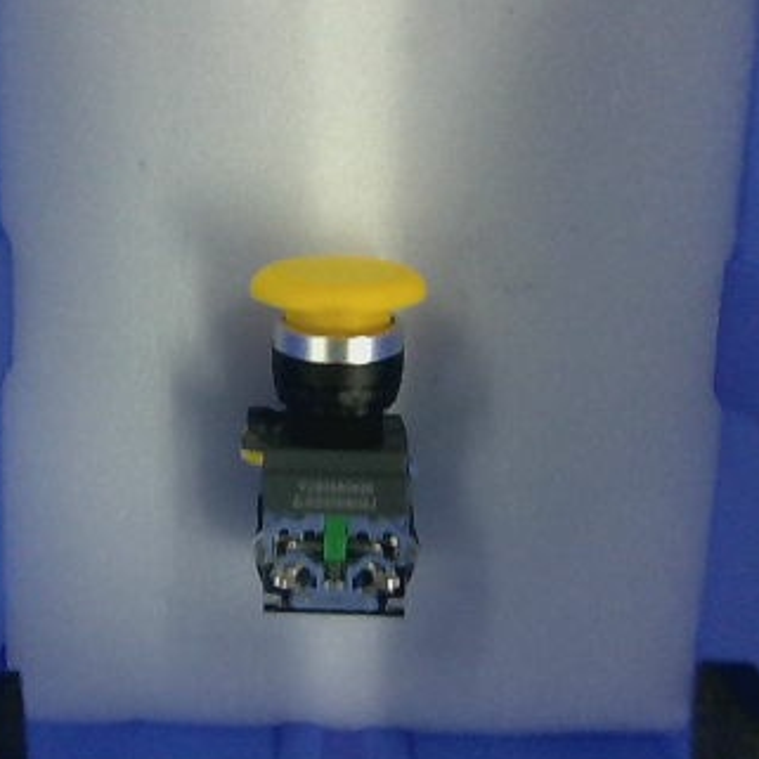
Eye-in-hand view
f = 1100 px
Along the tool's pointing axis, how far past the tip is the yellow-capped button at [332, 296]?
Something like 8.2 centimetres.
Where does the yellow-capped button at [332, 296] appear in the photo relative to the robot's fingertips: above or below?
The yellow-capped button at [332, 296] appears above the robot's fingertips in the photo.
